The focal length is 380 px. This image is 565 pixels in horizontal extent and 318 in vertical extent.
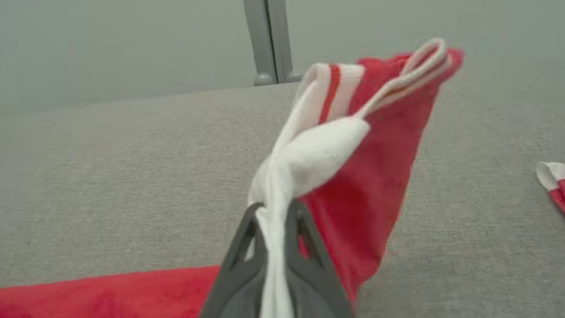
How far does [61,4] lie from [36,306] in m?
0.711

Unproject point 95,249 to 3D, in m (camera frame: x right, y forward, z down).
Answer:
(-0.119, 0.230, 0.058)

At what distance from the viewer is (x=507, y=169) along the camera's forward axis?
0.248 m

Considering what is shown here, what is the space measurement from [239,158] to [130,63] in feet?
1.937

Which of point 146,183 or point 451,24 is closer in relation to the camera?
point 146,183

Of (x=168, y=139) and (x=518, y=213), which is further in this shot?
(x=168, y=139)

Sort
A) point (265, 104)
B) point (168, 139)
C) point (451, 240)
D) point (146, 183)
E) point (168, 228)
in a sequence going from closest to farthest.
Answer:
point (451, 240)
point (168, 228)
point (146, 183)
point (168, 139)
point (265, 104)

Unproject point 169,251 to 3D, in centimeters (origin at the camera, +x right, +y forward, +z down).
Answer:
(-6.9, 22.2, 5.6)

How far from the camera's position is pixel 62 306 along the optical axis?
182mm

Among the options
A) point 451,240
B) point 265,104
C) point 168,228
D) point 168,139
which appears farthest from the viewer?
point 265,104

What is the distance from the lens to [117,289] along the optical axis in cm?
18.9

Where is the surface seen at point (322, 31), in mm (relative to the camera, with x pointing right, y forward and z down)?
(72, 712, -233)

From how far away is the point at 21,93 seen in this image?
0.824 metres

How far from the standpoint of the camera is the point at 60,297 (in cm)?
18.9

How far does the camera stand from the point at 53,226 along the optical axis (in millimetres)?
254

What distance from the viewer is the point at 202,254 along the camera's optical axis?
21.7cm

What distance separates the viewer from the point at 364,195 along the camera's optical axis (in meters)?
0.132

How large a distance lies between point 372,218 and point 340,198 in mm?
16

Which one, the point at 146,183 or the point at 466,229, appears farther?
the point at 146,183

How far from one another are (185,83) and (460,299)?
0.715m

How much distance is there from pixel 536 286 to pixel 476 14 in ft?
2.029

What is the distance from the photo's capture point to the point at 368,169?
0.423ft
